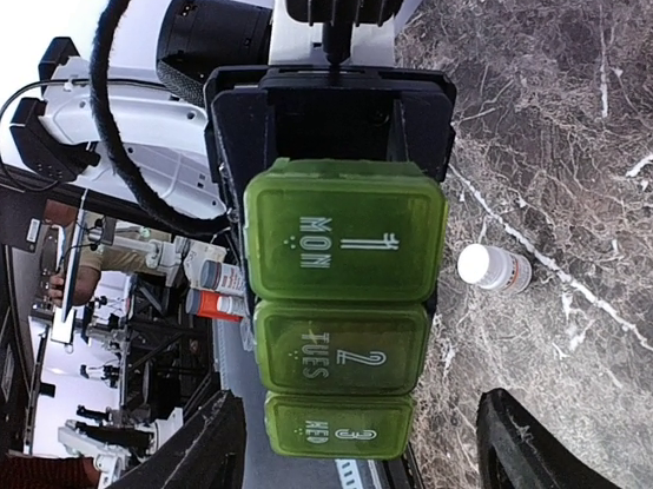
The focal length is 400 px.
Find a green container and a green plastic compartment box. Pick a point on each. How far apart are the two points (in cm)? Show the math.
Green container: pixel (308, 427), depth ≈ 9.6 cm
Green plastic compartment box: pixel (340, 230), depth ≈ 8.2 cm
Offset in the image plane ≈ 5.5 cm
Depth offset = 9.6 - 8.2 = 1.4 cm
Total distance = √(offset in the image plane² + depth offset²) = √(5.5² + 1.4²) = 5.7 cm
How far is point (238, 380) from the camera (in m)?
0.70
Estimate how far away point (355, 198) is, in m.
0.08
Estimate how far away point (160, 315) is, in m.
3.32
